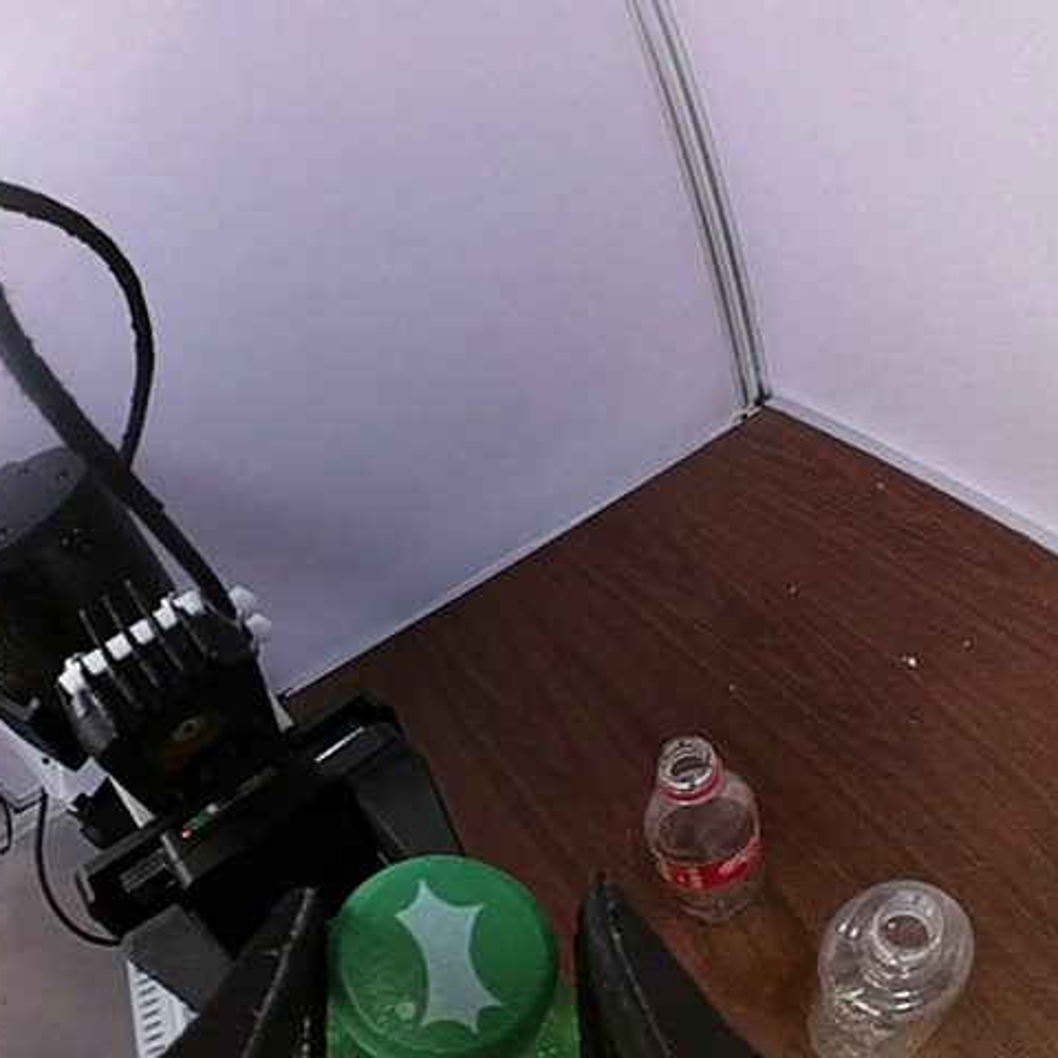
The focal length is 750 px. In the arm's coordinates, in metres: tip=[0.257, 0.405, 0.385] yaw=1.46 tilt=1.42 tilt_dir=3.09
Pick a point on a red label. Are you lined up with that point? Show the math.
Red label: pixel (708, 869)
Going straight down, the gripper lands at: (452, 924)
Error right in the picture ≈ 0.039 m
Error up in the picture ≈ 0.144 m
Picture right, in the arm's axes = (cos(yaw), sin(yaw)) = (cos(1.46), sin(1.46)) = (0.111, 0.994)
Picture up, in the arm's axes = (-sin(yaw), cos(yaw)) = (-0.994, 0.111)
Move = error right × picture right + error up × picture up = 0.039 × (0.111, 0.994) + 0.144 × (-0.994, 0.111) = (-0.139, 0.055) m
Goal = tip + move = (0.257, 0.405) + (-0.139, 0.055) = (0.118, 0.460) m
Length of the move = √((-0.139)² + 0.055²) = 0.149 m
Lined up (within 0.02 m)? 0.149 ≥ 0.02, so no
